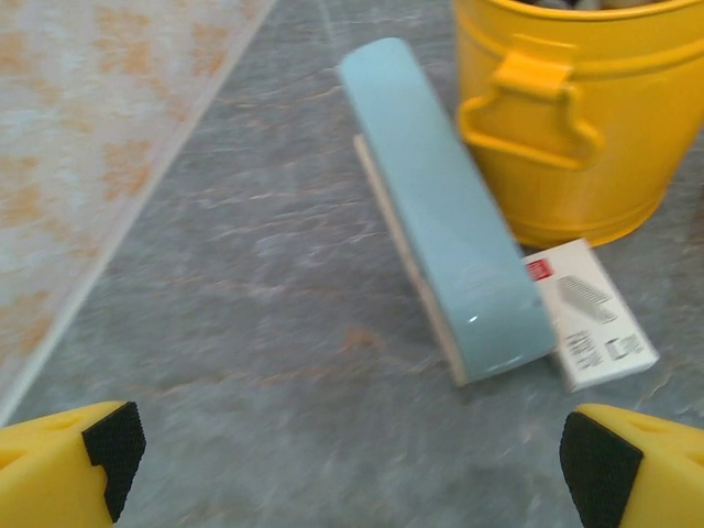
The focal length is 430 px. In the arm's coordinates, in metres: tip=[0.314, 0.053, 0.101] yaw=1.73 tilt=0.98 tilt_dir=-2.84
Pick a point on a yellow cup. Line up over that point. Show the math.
Yellow cup: pixel (580, 112)
Where the gripper would land: (405, 462)
Error right in the picture ≈ 0.068 m
Error up in the picture ≈ 0.083 m
Picture right, in the arm's axes = (cos(yaw), sin(yaw)) = (cos(1.73), sin(1.73)) = (-0.159, 0.987)
Picture up, in the arm's axes = (-sin(yaw), cos(yaw)) = (-0.987, -0.159)
Move = error right * picture right + error up * picture up = 0.068 * (-0.159, 0.987) + 0.083 * (-0.987, -0.159) = (-0.093, 0.054) m
Goal = tip + move = (0.314, 0.053) + (-0.093, 0.054) = (0.221, 0.107) m
Length of the move = sqrt((-0.093)^2 + 0.054^2) = 0.108 m
Lined up before moving (within 0.02 m)? 0.108 >= 0.02, so no
